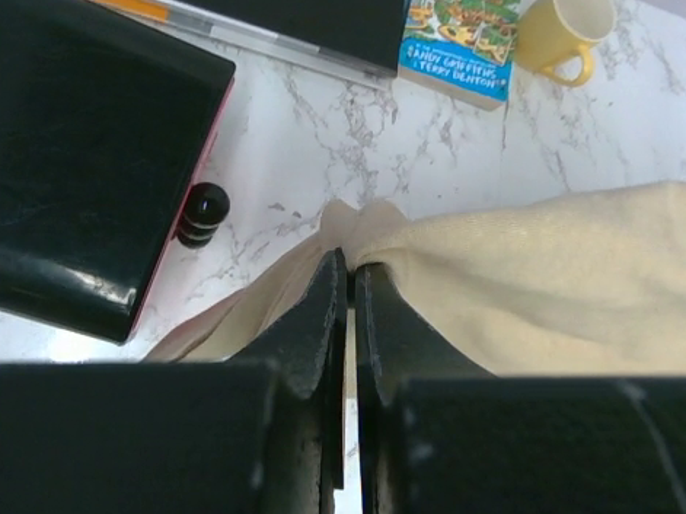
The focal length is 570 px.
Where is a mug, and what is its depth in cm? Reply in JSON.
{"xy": [573, 18], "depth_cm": 63.3}
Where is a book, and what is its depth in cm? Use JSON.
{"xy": [459, 35], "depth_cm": 63.2}
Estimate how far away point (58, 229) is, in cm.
31.6
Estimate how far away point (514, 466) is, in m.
0.030
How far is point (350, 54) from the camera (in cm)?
57.0
